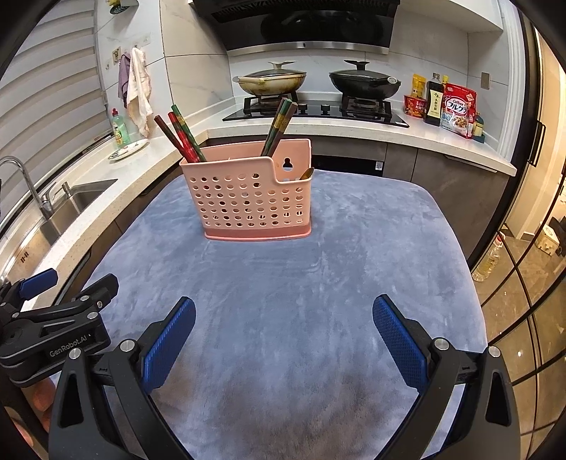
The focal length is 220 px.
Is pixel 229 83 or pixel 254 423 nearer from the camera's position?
pixel 254 423

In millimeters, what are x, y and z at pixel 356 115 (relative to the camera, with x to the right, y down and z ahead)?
(290, -493, 751)

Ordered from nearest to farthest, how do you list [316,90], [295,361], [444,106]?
[295,361]
[444,106]
[316,90]

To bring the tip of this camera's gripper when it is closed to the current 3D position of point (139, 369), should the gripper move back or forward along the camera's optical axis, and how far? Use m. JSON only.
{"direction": "back", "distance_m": 0.075}

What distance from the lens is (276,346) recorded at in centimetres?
23.4

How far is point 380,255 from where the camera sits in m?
0.321

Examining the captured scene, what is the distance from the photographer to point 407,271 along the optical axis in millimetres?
295

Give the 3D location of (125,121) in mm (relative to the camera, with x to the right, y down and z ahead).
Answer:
(-783, -569, 750)

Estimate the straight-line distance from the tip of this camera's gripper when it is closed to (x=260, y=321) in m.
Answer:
0.149

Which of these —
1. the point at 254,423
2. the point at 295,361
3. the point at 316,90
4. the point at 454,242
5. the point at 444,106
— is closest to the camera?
the point at 254,423

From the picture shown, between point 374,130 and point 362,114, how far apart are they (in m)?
0.212

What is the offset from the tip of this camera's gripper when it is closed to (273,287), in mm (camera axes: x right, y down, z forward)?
(-16, 31, 165)

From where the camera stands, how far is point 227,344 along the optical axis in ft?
0.776

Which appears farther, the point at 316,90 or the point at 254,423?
the point at 316,90

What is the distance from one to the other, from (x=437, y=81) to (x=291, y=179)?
3.186 ft

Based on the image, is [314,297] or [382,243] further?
[382,243]

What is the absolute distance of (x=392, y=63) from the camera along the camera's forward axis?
808 mm

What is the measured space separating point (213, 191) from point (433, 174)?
0.787 meters

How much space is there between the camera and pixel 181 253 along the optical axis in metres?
0.347

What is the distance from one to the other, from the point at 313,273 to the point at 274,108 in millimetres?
837

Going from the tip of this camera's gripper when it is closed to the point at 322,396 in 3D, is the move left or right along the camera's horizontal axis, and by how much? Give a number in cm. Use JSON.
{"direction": "right", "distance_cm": 3.9}

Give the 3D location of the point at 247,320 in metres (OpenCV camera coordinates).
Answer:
(-0.046, 0.104, 0.259)

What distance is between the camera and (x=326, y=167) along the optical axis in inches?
30.95

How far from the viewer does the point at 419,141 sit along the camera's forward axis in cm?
59.9

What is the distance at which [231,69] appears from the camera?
1.021 metres

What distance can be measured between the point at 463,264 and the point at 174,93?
1.068 meters

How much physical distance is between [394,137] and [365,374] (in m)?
0.707
